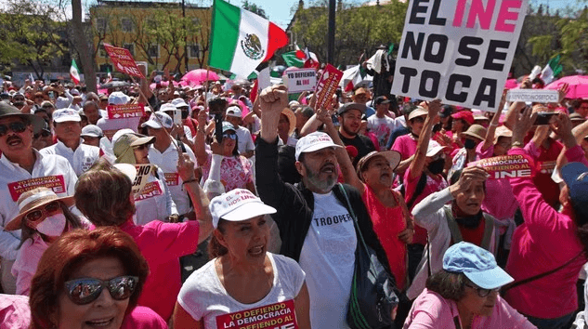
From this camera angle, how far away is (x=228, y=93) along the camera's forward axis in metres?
15.8

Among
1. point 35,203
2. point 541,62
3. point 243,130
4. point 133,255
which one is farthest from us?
point 541,62

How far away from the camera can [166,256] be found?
117 inches

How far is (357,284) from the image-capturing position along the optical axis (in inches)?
127

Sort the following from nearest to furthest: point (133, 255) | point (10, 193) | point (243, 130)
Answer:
point (133, 255) < point (10, 193) < point (243, 130)

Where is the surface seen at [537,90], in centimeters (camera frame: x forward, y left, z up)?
(440, -195, 59)

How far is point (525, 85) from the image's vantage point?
6.75m

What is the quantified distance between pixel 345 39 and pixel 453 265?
4748 cm

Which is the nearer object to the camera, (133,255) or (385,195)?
(133,255)

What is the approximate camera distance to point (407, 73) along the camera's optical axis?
430 centimetres

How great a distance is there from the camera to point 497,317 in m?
2.88

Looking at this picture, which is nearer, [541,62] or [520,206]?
[520,206]

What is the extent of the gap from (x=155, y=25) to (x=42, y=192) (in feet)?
161

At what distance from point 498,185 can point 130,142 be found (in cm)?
302

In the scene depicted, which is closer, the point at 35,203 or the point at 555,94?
the point at 35,203

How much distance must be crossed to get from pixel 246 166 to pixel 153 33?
150 ft

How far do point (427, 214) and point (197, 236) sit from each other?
151cm

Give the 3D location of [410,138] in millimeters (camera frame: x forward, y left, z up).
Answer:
(5977, -1261, 277)

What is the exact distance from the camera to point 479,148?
18.0 feet

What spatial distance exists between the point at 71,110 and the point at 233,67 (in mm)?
1870

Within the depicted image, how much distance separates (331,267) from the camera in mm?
3201

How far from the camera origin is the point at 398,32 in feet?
151

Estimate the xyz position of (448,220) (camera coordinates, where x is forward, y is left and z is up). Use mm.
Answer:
(3676, -1030, -375)
